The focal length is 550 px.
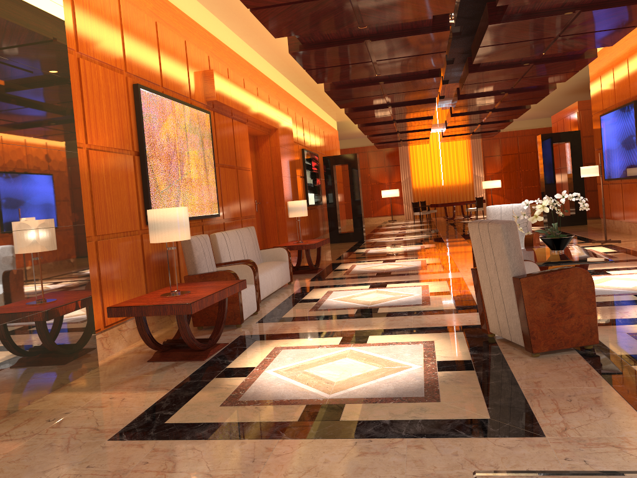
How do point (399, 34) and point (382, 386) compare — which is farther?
point (399, 34)

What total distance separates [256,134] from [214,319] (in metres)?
5.74

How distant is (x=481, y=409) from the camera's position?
302 centimetres

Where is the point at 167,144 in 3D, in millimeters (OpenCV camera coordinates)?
(-1704, -819, 6202)

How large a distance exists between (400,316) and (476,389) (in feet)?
7.17

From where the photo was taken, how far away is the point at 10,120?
12.5 feet

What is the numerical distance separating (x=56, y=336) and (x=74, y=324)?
234 millimetres

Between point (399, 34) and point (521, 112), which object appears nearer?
point (399, 34)

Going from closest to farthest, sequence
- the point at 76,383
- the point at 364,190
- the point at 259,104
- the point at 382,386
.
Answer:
the point at 382,386
the point at 76,383
the point at 259,104
the point at 364,190

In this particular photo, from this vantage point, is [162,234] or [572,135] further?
[572,135]

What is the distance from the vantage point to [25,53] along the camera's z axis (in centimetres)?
403

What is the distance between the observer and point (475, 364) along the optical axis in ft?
12.5

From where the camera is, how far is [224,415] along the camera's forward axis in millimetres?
3263

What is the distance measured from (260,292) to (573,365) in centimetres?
400

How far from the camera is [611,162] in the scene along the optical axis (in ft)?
38.6

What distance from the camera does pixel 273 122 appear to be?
1061 cm

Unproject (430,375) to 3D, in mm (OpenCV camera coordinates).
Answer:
(740, 1051, 3652)

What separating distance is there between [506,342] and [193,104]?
16.0ft

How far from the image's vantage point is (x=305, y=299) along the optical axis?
6.96 metres

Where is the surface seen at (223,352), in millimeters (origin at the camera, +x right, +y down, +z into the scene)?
(-816, 1159, 4713)

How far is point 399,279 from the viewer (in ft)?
26.2

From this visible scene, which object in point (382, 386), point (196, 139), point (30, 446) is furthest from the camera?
point (196, 139)

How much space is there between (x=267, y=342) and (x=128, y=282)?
4.85ft
